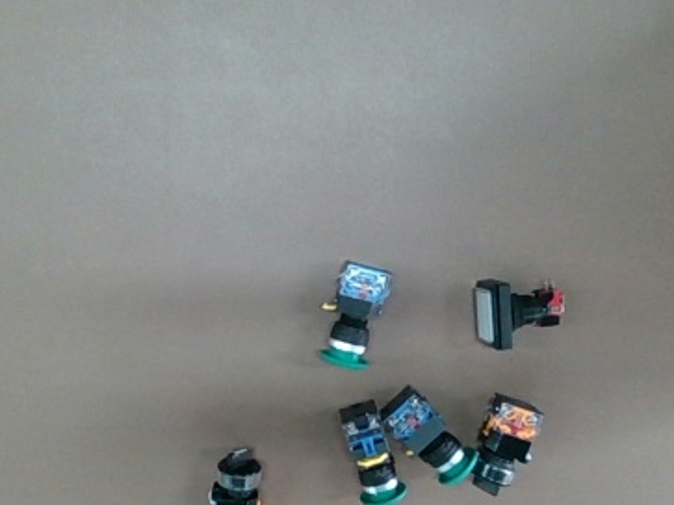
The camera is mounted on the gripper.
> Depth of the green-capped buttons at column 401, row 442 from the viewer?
560 millimeters
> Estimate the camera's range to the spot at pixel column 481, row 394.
579 millimeters
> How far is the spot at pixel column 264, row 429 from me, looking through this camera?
570 millimeters
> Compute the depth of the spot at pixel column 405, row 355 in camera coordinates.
571 millimeters
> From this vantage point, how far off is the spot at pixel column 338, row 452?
576 millimeters
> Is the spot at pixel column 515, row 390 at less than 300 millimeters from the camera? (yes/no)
No
